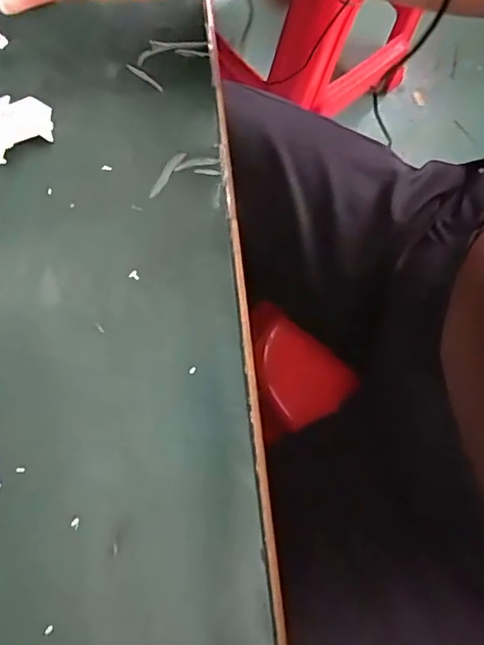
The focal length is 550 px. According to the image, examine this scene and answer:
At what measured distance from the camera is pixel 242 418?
0.912 ft

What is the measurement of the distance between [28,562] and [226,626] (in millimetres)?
92

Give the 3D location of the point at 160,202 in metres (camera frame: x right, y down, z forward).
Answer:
(-0.046, -0.069, 0.289)

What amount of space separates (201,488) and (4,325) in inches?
4.87

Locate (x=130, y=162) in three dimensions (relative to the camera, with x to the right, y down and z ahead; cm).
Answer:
(-6.4, -9.3, 29.0)

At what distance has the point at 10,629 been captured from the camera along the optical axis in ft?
0.848

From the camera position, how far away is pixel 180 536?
27.4cm

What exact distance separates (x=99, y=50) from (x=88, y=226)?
11.3 centimetres

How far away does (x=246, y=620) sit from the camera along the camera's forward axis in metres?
0.272

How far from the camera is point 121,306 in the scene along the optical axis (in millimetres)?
280

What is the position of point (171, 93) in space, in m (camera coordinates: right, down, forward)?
(-0.042, -0.136, 0.298)

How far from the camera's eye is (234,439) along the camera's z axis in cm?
27.7

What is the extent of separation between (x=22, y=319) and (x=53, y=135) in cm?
10.4

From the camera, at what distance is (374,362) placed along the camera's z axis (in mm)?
556

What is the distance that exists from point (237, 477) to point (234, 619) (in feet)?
0.189

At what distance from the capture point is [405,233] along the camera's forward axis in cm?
47.2

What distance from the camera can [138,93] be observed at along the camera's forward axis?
0.973 feet
